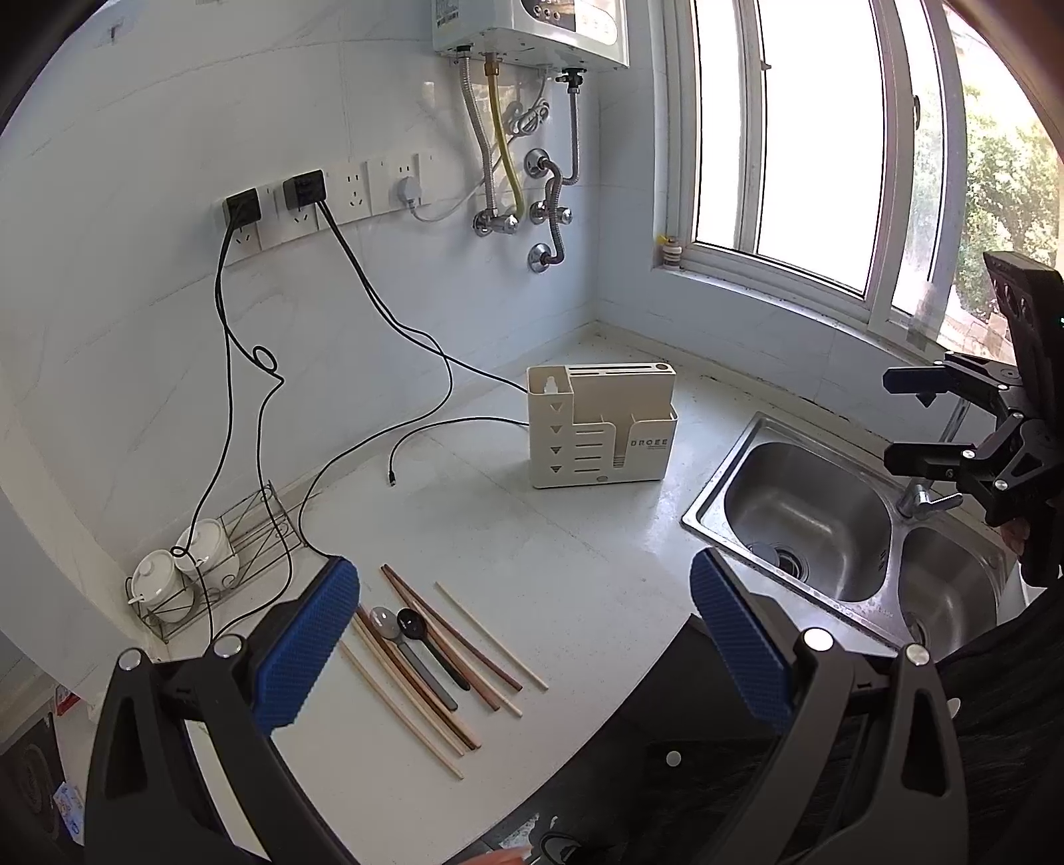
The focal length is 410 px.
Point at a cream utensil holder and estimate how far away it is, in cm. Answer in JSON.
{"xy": [602, 426], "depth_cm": 55.1}
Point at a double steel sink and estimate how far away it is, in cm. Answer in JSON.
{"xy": [818, 513], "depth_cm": 67.9}
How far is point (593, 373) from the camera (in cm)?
55.5
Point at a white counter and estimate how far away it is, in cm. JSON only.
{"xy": [532, 573], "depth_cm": 50.7}
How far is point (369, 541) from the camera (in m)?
0.556
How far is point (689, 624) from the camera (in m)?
0.435
